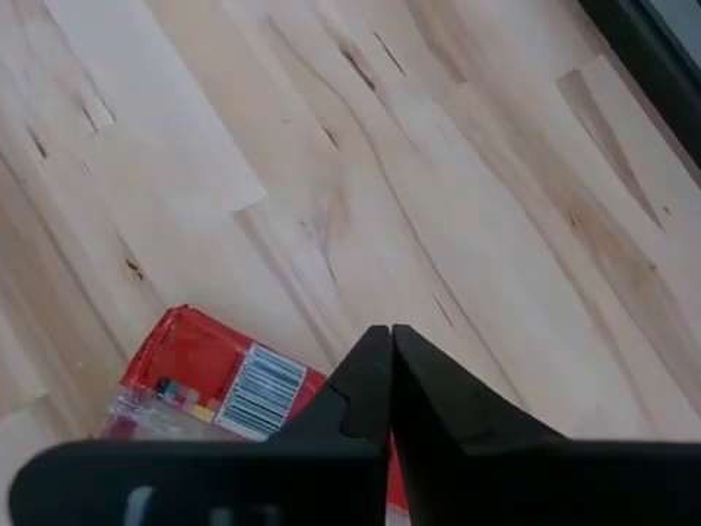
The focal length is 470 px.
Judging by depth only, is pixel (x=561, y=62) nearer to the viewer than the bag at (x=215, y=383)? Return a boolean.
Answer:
False
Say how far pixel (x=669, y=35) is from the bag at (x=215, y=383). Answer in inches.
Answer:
Around 12.5 in.
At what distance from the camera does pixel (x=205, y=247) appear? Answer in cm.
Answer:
Around 22.6 cm.
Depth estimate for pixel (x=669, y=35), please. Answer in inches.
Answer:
11.0 in from the camera.
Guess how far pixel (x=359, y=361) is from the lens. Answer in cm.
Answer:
8.3 cm from the camera.
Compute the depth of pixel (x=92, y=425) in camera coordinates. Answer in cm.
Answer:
20.3 cm, roughly.
